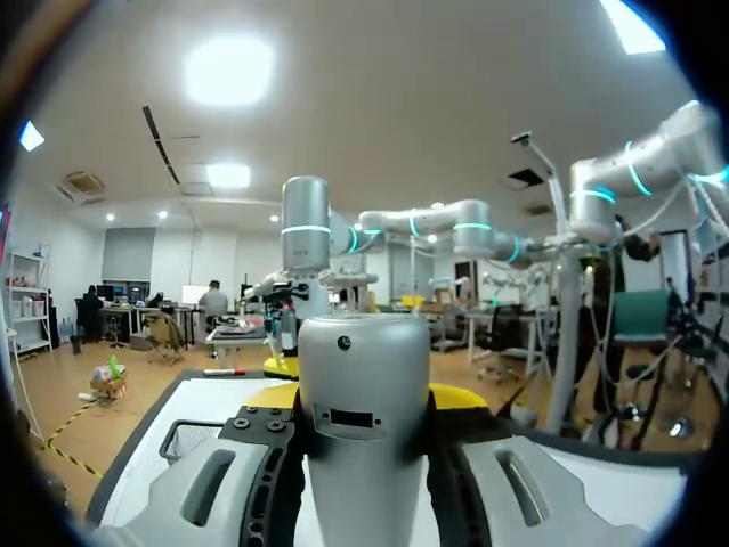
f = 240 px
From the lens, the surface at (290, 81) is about 1.41 meters away.
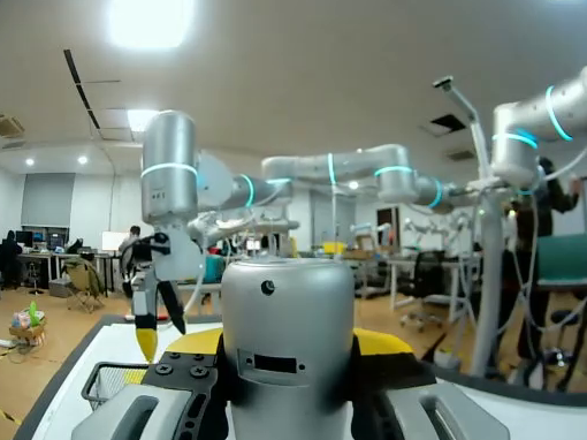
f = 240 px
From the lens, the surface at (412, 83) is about 2.07 meters away.
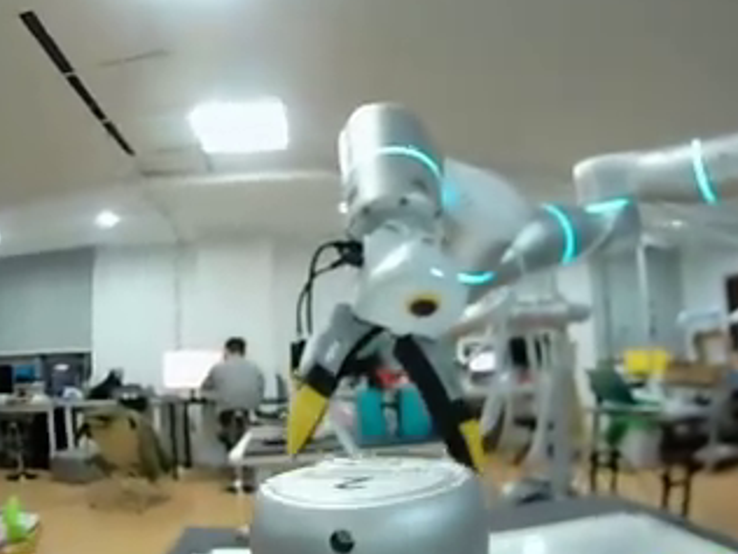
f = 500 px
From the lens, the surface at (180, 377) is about 4.39 meters away.
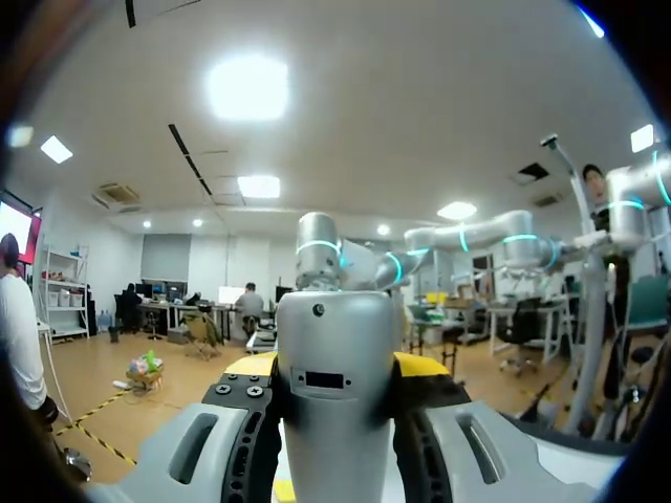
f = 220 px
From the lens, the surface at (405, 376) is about 0.08 meters away.
